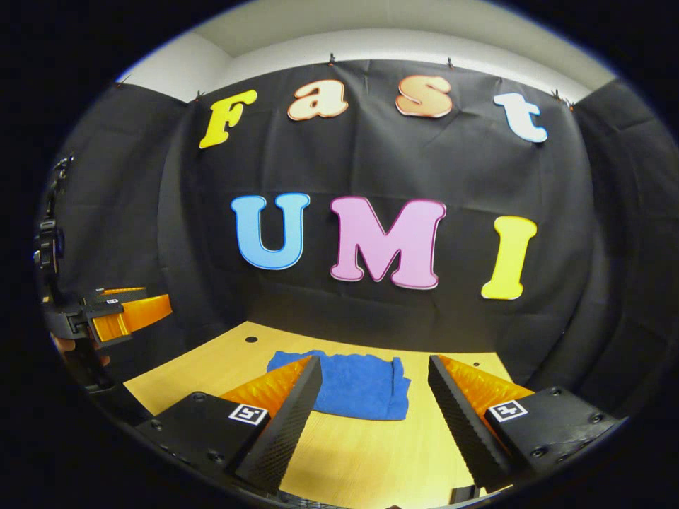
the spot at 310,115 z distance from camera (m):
0.698
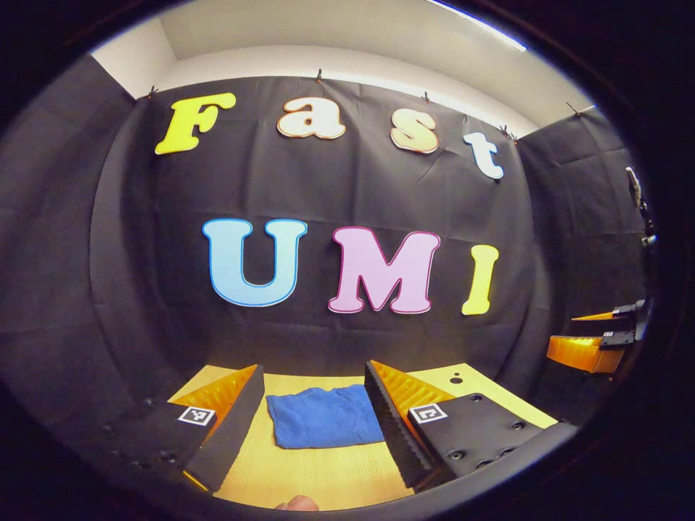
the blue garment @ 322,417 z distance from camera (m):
0.499
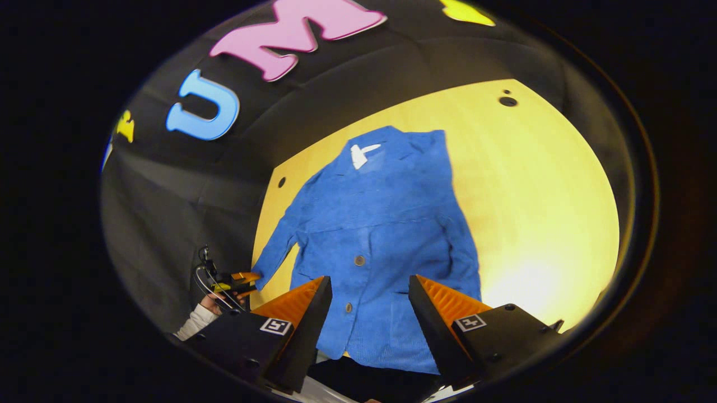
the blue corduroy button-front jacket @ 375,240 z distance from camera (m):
0.345
